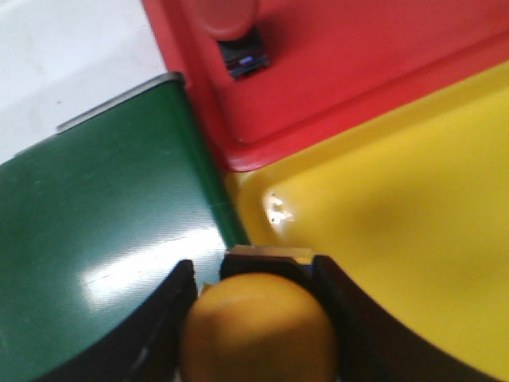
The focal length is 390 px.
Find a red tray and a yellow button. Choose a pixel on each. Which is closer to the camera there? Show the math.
Red tray: at (358, 72), depth ≈ 28.3 cm
Yellow button: at (259, 330), depth ≈ 8.3 cm
Compare the depths: 8.3 < 28.3
Closer to the camera: yellow button
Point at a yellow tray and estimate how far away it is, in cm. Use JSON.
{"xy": [398, 239], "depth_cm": 27.4}
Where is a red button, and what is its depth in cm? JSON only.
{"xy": [227, 17], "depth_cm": 22.2}
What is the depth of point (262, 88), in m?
0.291
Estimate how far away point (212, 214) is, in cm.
22.3
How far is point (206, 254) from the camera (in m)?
0.222
